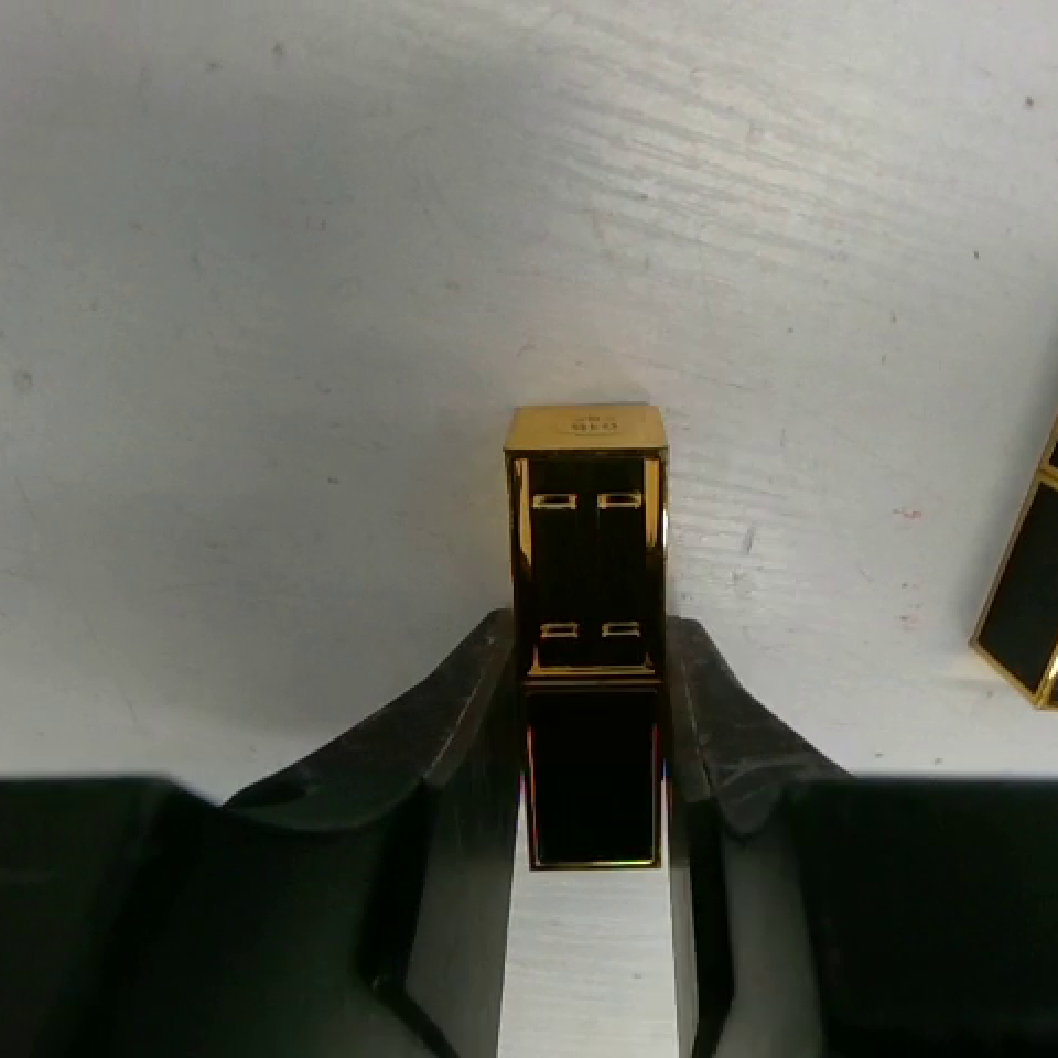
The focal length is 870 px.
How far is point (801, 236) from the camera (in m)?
0.133
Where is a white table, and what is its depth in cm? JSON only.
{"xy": [228, 331], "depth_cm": 12.5}
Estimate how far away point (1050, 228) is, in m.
0.139
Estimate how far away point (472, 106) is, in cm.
11.9
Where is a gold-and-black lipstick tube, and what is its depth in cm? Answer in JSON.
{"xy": [589, 574], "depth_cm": 12.9}
